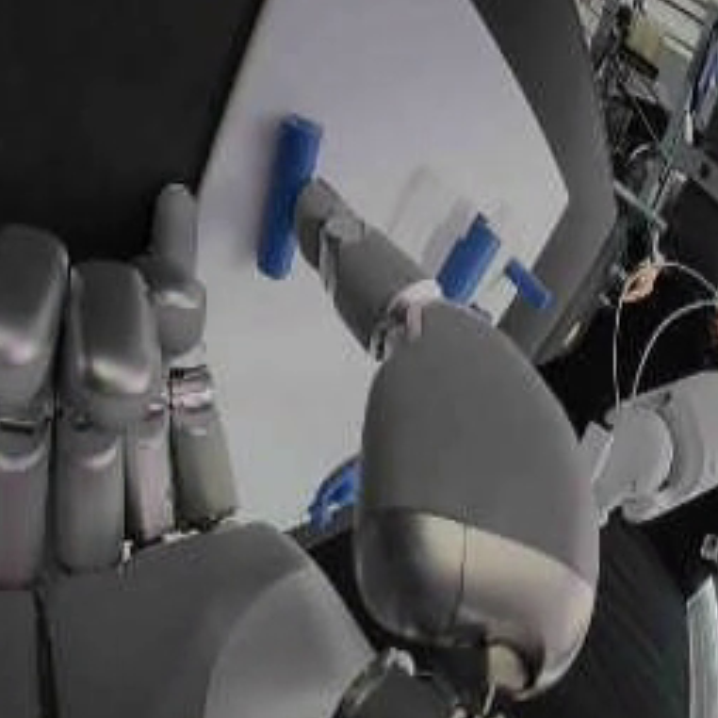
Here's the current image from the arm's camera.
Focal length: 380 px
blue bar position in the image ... (295, 193)
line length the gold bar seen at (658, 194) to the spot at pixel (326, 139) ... Not in the image.
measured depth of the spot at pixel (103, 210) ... 10.4 centimetres.
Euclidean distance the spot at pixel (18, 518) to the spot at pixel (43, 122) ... 9.1 centimetres.
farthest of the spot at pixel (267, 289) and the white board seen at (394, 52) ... The spot at pixel (267, 289).
